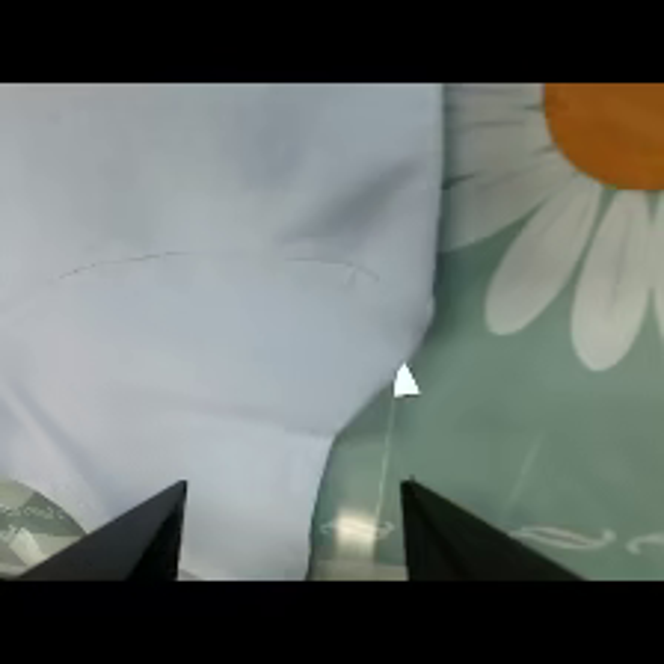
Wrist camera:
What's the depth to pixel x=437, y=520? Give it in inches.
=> 6.5 in
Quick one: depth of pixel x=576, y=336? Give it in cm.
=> 17.2 cm
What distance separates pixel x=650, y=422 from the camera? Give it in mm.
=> 178 mm
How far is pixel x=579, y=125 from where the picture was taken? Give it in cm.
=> 13.7 cm
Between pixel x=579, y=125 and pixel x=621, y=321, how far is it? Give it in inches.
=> 2.0 in
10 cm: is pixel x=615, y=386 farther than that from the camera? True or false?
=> True
